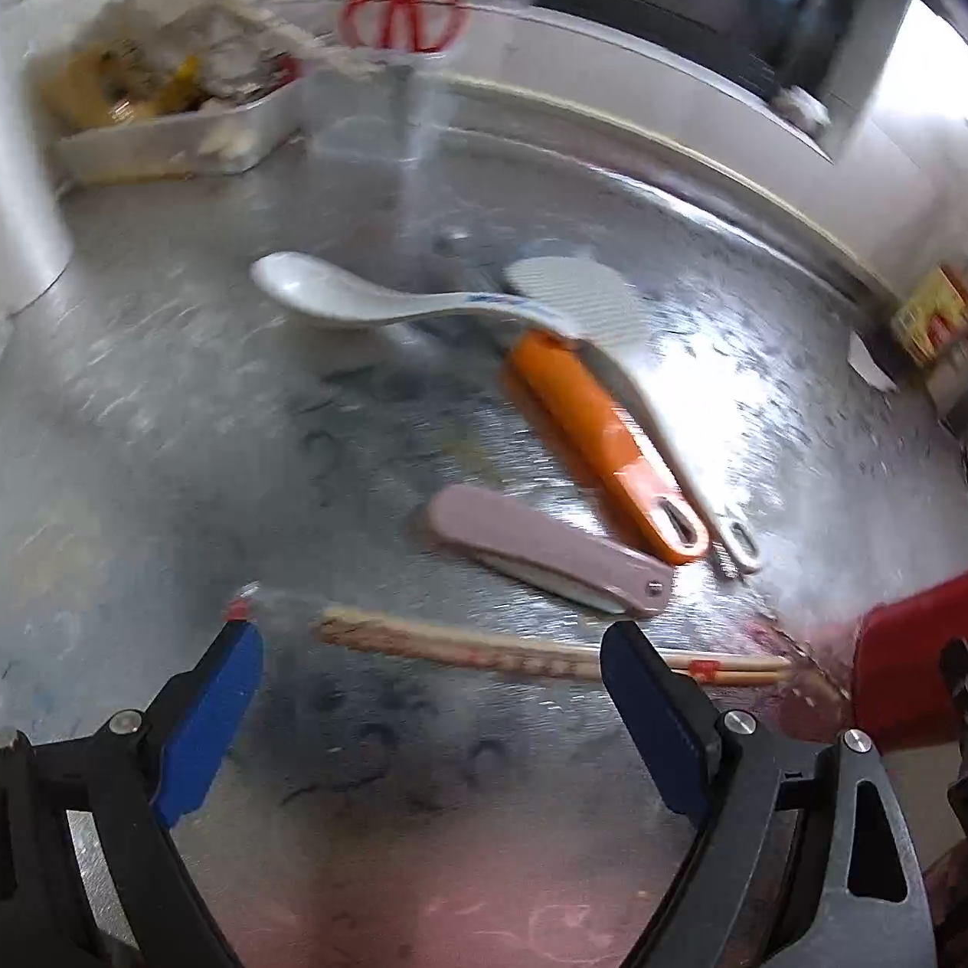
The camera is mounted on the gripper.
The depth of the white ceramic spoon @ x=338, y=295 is 18.4 cm.
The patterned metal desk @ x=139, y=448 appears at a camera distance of 16.3 cm.
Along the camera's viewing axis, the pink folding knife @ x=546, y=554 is 15.8 cm out.
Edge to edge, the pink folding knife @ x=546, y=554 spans 2.5 cm.
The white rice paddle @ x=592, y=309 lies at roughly 20.2 cm from the camera.
